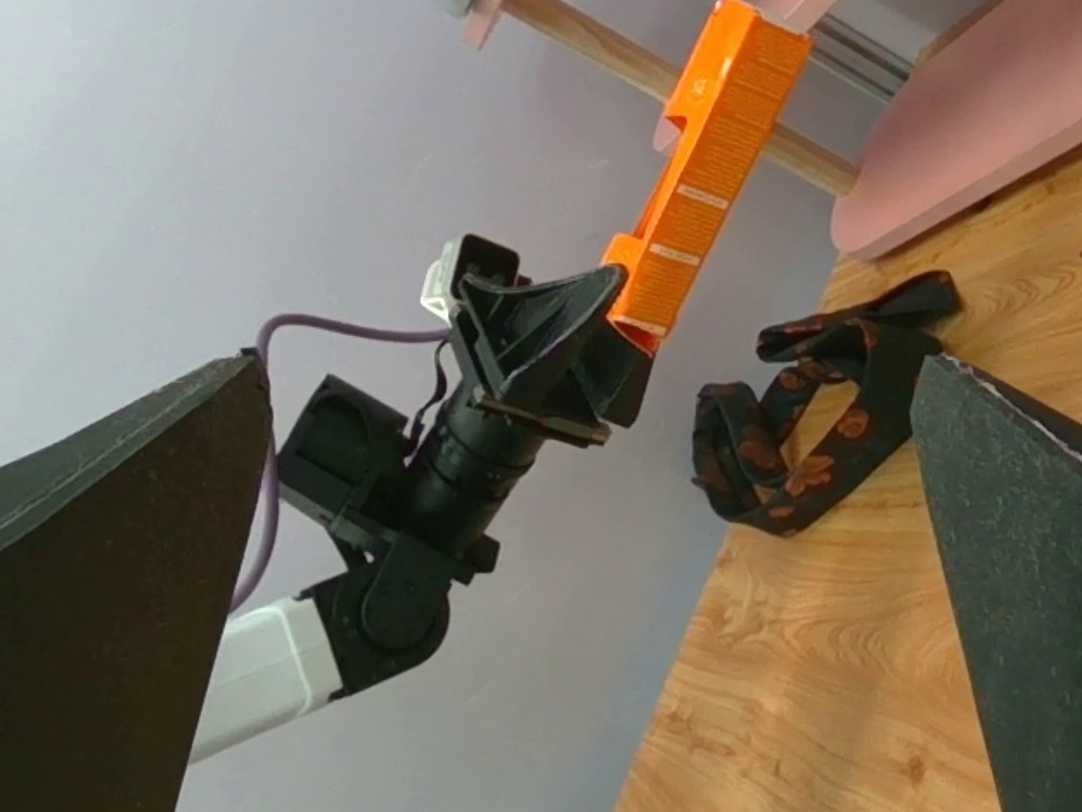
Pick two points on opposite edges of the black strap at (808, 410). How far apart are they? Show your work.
True span ≈ 23.7 cm
Edges: (710, 501), (950, 280)
Apparent span = √((950 - 710)² + (501 - 280)²) = 326 px
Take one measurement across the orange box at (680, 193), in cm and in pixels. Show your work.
True span ≈ 15.6 cm
Edges: (616, 323), (766, 22)
Apparent span = √((766 - 616)² + (323 - 22)²) = 336 px
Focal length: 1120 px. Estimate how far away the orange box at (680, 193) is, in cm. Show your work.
Distance from the camera = focal length · true span / apparent span = 1120 · 15.6 / 336 = 52.0 cm
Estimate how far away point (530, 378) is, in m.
0.541
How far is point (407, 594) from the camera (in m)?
0.565
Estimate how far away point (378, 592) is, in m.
0.560
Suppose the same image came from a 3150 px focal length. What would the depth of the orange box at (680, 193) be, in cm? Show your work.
Distance from the camera = focal length · true span / apparent span = 3150 · 15.6 / 336 = 146.2 cm
